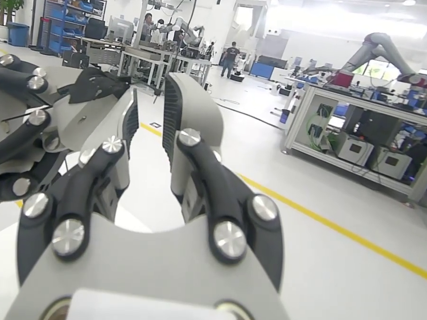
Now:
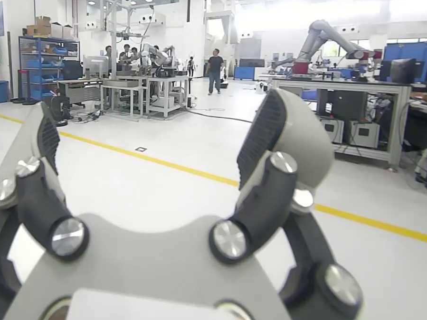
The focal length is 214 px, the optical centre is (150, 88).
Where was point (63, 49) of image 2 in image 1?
[89, 5]
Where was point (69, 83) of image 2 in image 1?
[91, 42]
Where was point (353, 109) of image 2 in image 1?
[381, 134]
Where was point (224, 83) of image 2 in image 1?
[240, 77]
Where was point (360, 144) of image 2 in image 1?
[383, 172]
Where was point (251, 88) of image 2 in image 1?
[266, 87]
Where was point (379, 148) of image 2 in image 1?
[402, 181]
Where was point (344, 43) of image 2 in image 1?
[401, 64]
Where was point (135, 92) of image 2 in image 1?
[155, 66]
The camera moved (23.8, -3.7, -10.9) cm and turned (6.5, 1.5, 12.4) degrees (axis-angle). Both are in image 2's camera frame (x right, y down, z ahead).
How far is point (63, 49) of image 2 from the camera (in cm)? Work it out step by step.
Match in image 1: (89, 5)
Lens distortion: small
Without the rotation = (89, 5) rotated by (-6.5, -1.5, -12.4) degrees = (72, 46)
Disparity in x = 72 − 63 = 9 px, too small to triangulate
Estimated depth ≈ 540.8 cm
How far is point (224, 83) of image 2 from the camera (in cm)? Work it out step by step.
Match in image 1: (240, 77)
Lens distortion: small
Without the rotation = (240, 77) rotated by (-6.5, -1.5, -12.4) degrees = (231, 83)
Disparity in x = 231 − 224 = 7 px, too small to triangulate
Estimated depth ≈ 827.1 cm
